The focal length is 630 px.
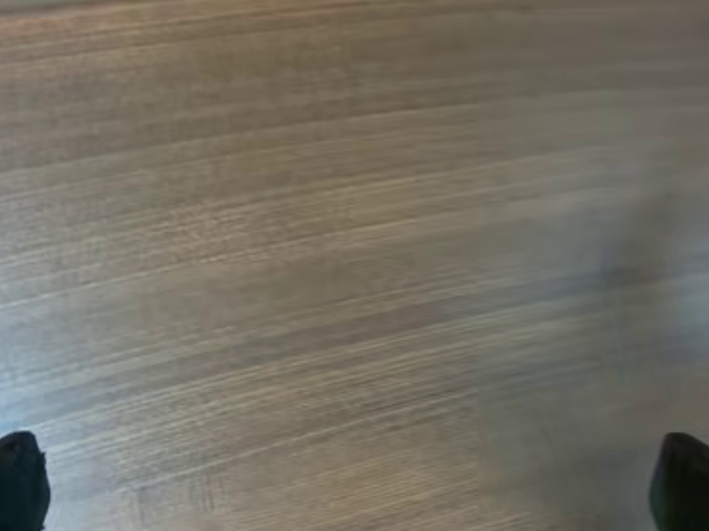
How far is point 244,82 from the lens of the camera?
14.98 inches

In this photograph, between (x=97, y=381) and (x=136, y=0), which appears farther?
(x=136, y=0)

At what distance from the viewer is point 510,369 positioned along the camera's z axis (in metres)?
0.373

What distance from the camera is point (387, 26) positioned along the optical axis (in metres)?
0.403

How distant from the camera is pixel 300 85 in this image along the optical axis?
0.386 meters

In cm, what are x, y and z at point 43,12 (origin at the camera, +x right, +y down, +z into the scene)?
(-18.7, -15.2, 36.9)

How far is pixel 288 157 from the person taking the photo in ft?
1.234

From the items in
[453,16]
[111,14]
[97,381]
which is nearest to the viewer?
[97,381]

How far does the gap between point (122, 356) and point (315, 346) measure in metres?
0.105

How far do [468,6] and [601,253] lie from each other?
0.610 feet

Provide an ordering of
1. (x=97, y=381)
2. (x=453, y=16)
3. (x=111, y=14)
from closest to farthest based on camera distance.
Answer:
(x=97, y=381)
(x=111, y=14)
(x=453, y=16)

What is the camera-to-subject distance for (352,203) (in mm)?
377

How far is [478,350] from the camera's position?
14.63 inches

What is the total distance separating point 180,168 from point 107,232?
5.5 cm

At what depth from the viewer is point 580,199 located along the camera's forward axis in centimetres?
40.1

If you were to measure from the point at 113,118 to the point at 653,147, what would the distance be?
0.347 metres

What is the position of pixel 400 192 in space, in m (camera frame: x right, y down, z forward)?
(0.028, -0.045, 0.383)

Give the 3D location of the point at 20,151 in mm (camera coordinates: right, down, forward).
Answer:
(-190, -65, 352)

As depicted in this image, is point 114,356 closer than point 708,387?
Yes

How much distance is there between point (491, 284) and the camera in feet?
1.249

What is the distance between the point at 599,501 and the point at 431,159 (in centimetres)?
22.5

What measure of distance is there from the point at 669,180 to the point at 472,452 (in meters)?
0.223

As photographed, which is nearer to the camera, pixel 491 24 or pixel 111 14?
pixel 111 14
